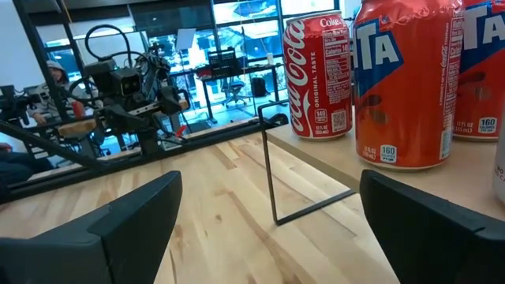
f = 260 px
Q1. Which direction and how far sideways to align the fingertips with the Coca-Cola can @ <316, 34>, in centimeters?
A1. right by 4.5

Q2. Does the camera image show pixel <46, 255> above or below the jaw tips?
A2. below

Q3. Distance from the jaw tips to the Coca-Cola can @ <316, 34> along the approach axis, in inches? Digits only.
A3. 5.8

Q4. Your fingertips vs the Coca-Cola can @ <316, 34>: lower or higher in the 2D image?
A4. lower

